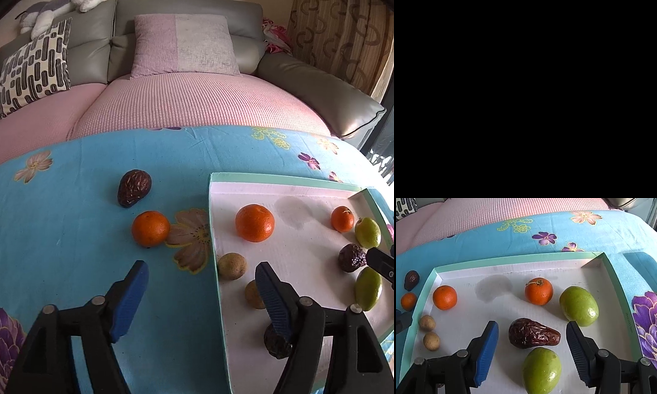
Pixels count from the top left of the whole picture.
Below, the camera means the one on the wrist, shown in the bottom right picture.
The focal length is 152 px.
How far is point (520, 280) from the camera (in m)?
0.228
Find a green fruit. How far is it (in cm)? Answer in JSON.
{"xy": [541, 372], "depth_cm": 11.9}
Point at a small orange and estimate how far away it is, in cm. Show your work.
Position in the image: (539, 290)
Endpoints: (524, 291), (553, 291)
Size in the image = 553 − 524 = 29 px
True size ≈ 3.6 cm
Distance from the camera = focal length × true size / size in the image = 152 × 3.6 / 29 = 18.9 cm
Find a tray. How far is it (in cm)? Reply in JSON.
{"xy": [606, 296], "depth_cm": 19.5}
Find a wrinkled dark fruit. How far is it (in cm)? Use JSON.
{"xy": [533, 333], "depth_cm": 14.9}
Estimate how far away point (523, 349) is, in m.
0.166
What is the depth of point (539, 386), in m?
0.115
